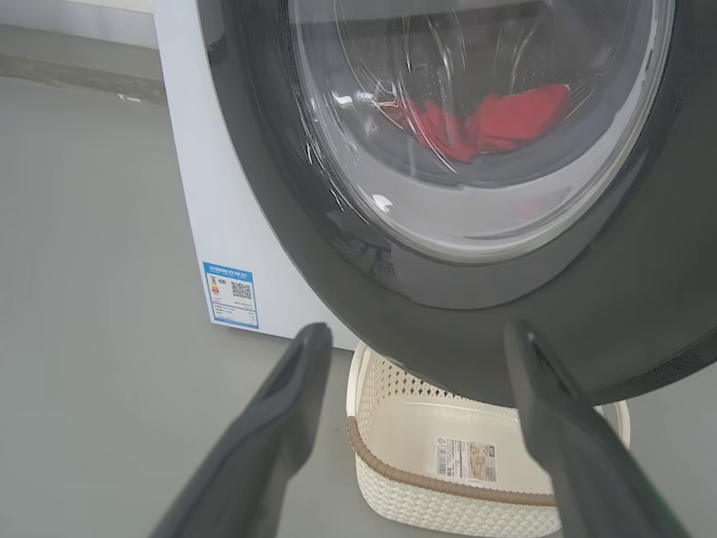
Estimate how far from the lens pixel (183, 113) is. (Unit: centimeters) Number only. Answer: 51.9
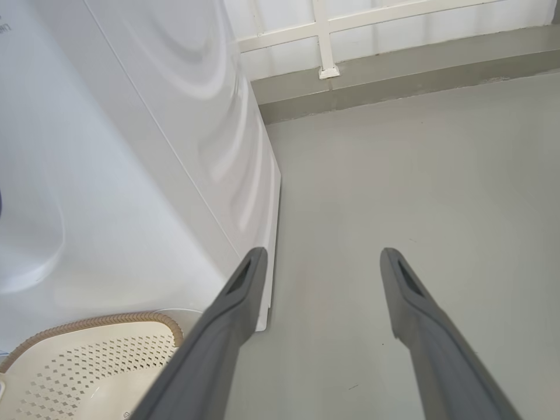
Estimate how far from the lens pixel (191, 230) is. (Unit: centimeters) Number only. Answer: 31.4
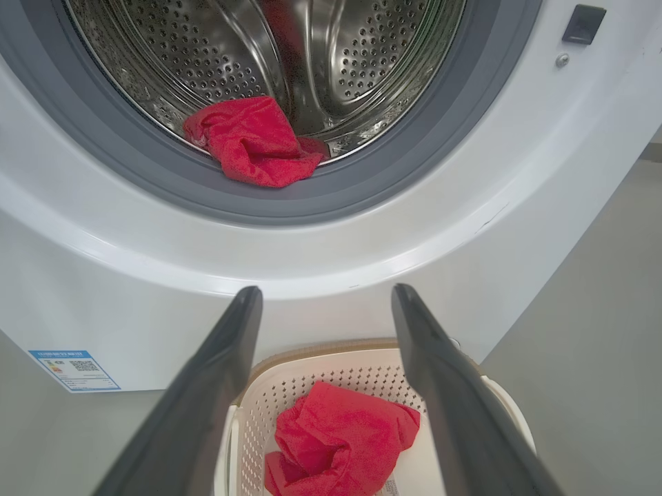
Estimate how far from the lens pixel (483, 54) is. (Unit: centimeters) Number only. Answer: 23.6
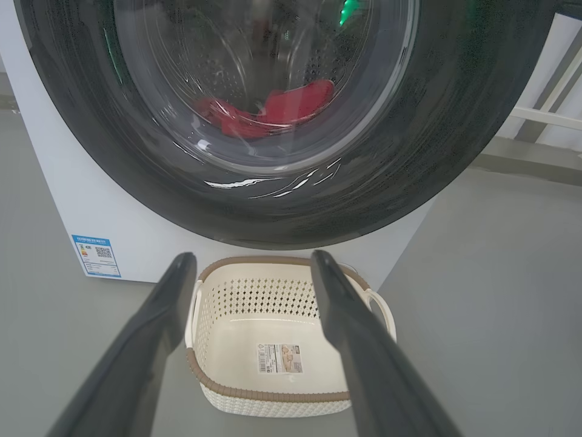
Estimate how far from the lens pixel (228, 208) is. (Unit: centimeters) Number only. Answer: 42.5
